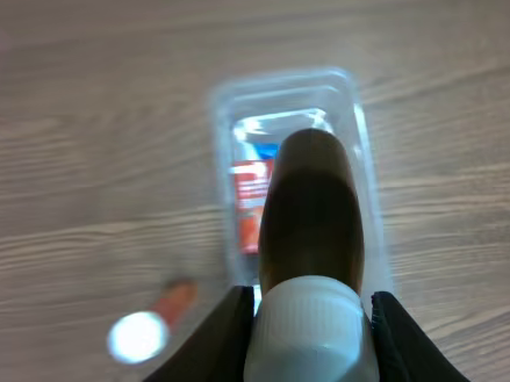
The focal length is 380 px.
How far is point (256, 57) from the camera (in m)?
0.437
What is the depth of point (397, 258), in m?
0.430
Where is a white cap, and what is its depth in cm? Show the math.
Location: (310, 343)
Edges: (253, 329), (370, 329)
Apparent span = 370 − 253 = 117 px
Actual span ≈ 2.4 cm
Depth = focal length × actual span ÷ apparent span = 380 × 2.4 ÷ 117 = 7.8 cm
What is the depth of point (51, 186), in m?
0.404
